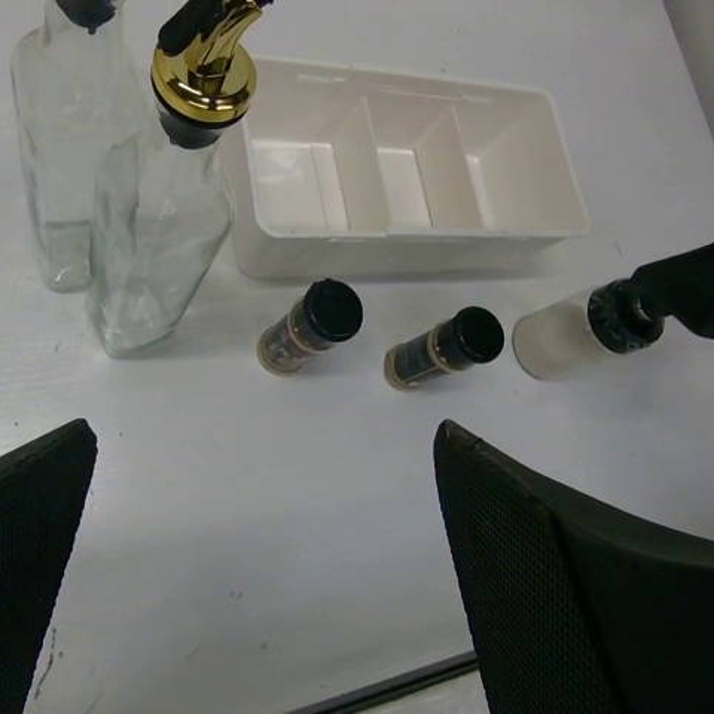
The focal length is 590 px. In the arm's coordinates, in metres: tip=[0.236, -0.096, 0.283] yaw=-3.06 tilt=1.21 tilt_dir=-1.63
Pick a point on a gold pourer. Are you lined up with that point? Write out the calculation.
Gold pourer: pixel (203, 76)
Spot straight below the gripper: (135, 497)
Gap right in the picture ≈ -0.019 m (measured parallel to the ground, though from here the point appears right of the landing spot)
Gap up in the picture ≈ 0.111 m
Picture right, in the arm's axes = (cos(yaw), sin(yaw)) = (cos(-3.06), sin(-3.06)) = (-0.997, -0.082)
Picture up, in the arm's axes = (-sin(yaw), cos(yaw)) = (0.082, -0.997)
Move = gap right × picture right + gap up × picture up = -0.019 × (-0.997, -0.082) + 0.111 × (0.082, -0.997) = (0.028, -0.109) m
Target = tip + move = (0.236, -0.096) + (0.028, -0.109) = (0.264, -0.205) m
Distance to move = √(0.028² + (-0.109)²) = 0.113 m
Lined up (within 0.02 m)? 0.113 ≥ 0.02, so no
